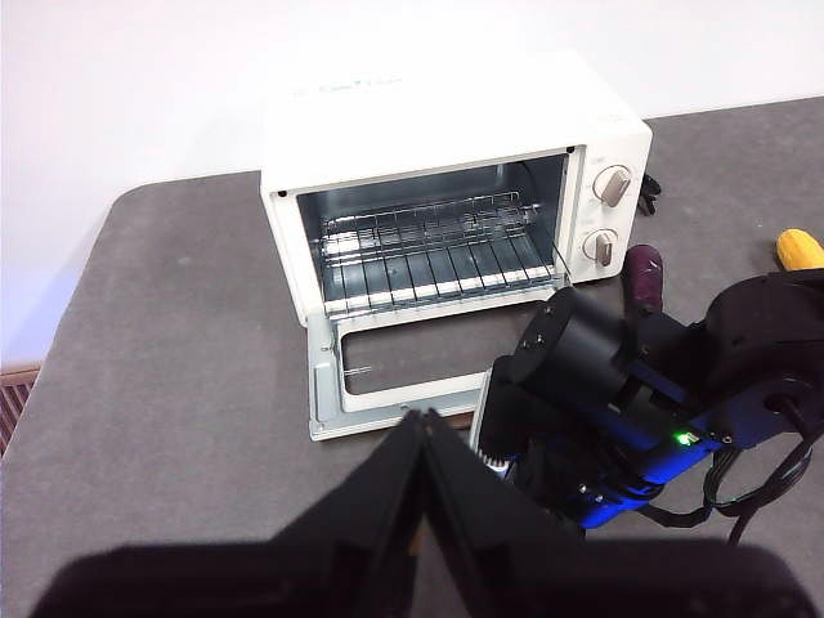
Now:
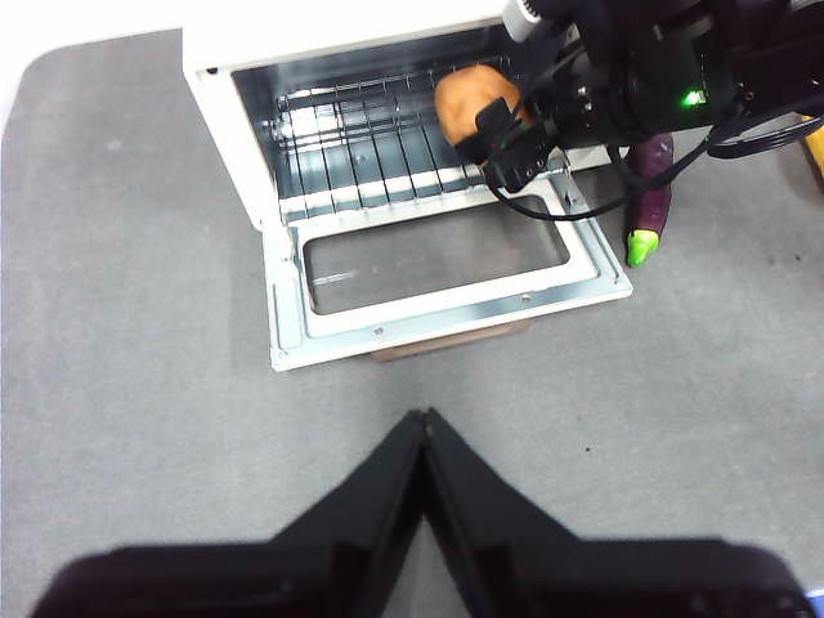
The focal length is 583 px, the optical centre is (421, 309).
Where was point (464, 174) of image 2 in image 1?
[481, 283]
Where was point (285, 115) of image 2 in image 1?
[332, 236]
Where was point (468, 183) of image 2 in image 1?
[484, 290]
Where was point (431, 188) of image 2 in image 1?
[453, 293]
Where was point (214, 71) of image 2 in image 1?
[283, 193]
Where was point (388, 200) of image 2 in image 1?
[416, 302]
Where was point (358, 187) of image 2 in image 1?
[391, 292]
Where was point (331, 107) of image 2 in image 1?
[371, 231]
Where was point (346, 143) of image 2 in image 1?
[383, 258]
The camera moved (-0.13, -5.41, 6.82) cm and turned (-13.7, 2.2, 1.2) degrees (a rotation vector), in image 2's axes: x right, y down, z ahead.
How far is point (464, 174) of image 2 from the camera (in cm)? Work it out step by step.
Match in image 1: (481, 283)
Lens distortion: small
Without the rotation = (481, 283) rotated by (13.7, -2.2, -1.2) degrees = (458, 138)
Disparity in y = 138 − 174 = -36 px
Pixels from centre = 138 − 309 = -171 px
Depth = (focal length × move down − pixels from centre × move ahead) ÷ disparity = (583 × (-5.41) − (-171) × 6.82) ÷ (-36) = (-3154.03 − (-1166.22)) ÷ (-36) = -1987.81 ÷ (-36) = 55.2 cm
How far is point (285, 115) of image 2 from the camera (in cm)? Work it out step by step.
Match in image 1: (332, 236)
Lens distortion: small
Without the rotation = (332, 236) rotated by (13.7, -2.2, -1.2) degrees = (299, 88)
Disparity in y = 88 − 115 = -27 px
Pixels from centre = 88 − 309 = -221 px
Depth = (focal length × move down − pixels from centre × move ahead) ÷ disparity = (583 × (-5.41) − (-221) × 6.82) ÷ (-27) = (-3154.03 − (-1507.22)) ÷ (-27) = -1646.81 ÷ (-27) = 61.0 cm
